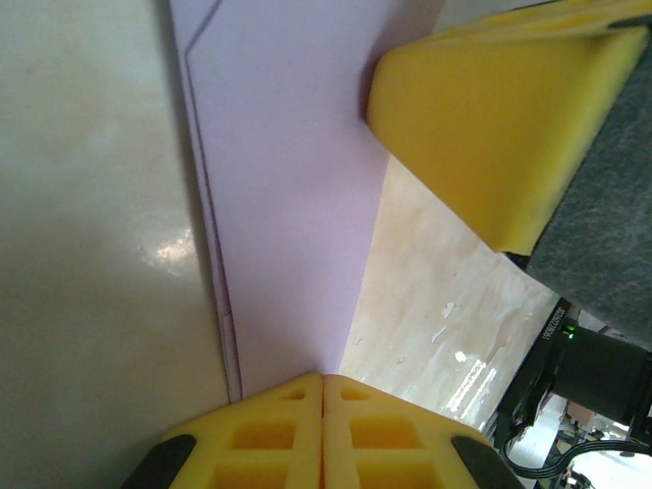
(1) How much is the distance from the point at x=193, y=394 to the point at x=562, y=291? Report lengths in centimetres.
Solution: Roughly 6.4 centimetres.
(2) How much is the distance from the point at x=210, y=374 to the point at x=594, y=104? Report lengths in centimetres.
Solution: Roughly 7.0 centimetres.
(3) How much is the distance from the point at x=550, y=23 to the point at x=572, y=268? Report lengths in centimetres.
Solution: Roughly 3.7 centimetres.
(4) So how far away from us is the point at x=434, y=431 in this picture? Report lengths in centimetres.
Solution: Somewhere near 6.6 centimetres.
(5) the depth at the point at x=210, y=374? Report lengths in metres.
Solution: Estimated at 0.070 metres.
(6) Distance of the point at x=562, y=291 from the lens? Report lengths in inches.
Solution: About 2.6 inches.
